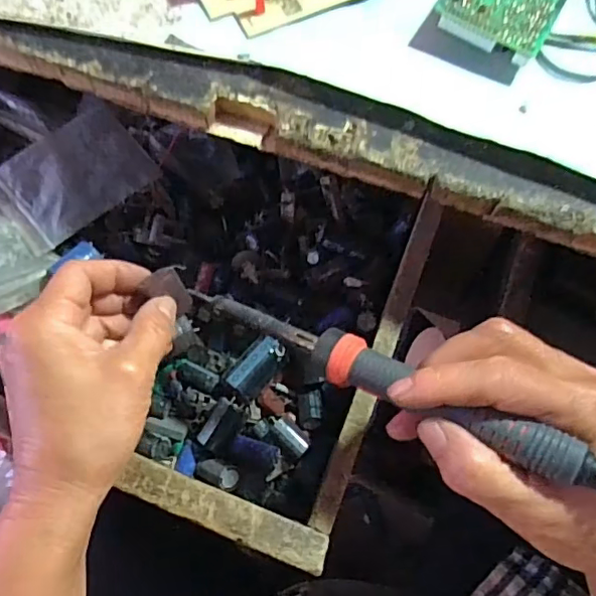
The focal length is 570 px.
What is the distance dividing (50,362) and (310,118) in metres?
0.17

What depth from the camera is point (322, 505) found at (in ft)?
0.99

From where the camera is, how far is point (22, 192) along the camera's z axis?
378 millimetres

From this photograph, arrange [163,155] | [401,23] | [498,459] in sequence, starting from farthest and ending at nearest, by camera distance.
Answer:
[163,155]
[401,23]
[498,459]

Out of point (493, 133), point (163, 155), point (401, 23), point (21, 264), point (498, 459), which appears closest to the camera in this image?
point (498, 459)

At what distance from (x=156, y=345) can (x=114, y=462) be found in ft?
0.19

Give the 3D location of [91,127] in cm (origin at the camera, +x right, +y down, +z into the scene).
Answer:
(-14.5, -11.9, 39.4)

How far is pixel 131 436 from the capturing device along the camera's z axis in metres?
0.27

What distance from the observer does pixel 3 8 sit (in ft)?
1.03

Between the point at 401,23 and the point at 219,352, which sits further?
the point at 219,352

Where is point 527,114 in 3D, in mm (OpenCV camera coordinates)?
(110, -89, 288)

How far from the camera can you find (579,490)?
0.23 m

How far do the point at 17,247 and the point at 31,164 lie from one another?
0.06 m

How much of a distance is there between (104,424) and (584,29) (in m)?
0.32

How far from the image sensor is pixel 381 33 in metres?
0.31

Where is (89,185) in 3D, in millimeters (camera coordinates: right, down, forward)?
(-143, -76, 384)

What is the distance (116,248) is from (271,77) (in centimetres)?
17.0

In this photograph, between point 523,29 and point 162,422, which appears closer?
point 523,29

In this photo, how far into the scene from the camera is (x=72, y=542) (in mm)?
251

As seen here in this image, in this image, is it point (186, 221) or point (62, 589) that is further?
point (186, 221)

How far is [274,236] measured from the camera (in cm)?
42.7

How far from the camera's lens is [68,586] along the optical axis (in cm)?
25.7

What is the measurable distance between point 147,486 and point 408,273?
194 millimetres
